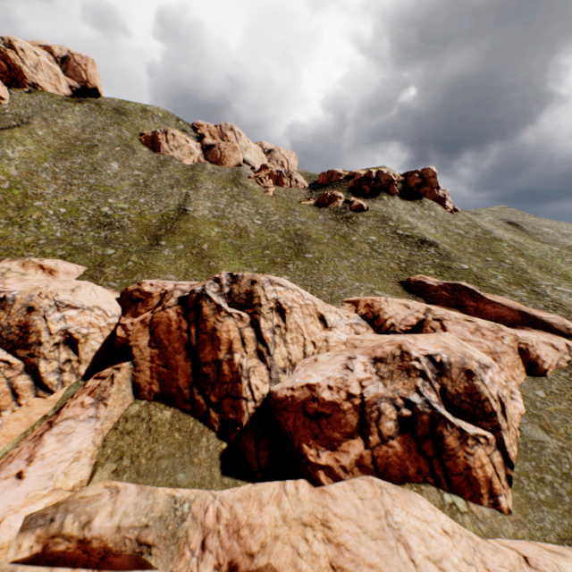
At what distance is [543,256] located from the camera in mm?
49125

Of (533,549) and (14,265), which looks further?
(14,265)

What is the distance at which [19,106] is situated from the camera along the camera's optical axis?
64.6 m

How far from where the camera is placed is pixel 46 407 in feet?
63.6

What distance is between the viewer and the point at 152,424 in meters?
18.8

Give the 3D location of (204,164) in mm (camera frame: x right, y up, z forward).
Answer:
(-19730, 29217, 69000)

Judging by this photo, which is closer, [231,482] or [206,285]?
[231,482]

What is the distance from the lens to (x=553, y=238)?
6625 centimetres

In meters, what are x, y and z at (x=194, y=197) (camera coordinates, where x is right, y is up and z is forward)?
(-17.32, 16.81, 54.06)

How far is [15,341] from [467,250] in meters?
57.6

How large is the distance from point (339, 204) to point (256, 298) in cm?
4342

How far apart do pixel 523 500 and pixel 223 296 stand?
2381 centimetres

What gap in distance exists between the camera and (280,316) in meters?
23.7

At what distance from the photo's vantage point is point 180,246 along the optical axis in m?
40.2

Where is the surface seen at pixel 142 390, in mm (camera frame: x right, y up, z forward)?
(-10392, -7543, 20719)

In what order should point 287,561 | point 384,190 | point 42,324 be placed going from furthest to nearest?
1. point 384,190
2. point 42,324
3. point 287,561

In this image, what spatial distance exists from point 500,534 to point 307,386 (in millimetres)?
12311

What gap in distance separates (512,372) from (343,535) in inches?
837

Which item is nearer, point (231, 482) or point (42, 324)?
point (231, 482)

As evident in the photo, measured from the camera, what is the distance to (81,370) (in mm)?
21844

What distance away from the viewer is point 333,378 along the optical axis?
17.9m

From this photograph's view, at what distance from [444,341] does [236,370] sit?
1552 centimetres

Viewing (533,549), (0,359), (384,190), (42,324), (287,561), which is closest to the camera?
(287,561)
